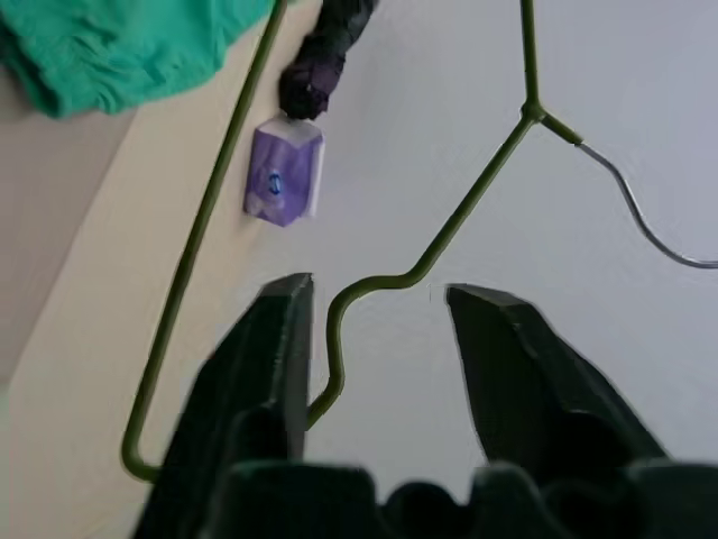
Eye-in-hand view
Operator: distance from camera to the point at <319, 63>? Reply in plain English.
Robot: The point at <319, 63> sits about 19.1 inches away.
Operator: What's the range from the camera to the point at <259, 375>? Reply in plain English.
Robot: Estimated at 2.6 inches.
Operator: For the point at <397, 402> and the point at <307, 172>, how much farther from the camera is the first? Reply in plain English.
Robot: That's about 6.2 inches.
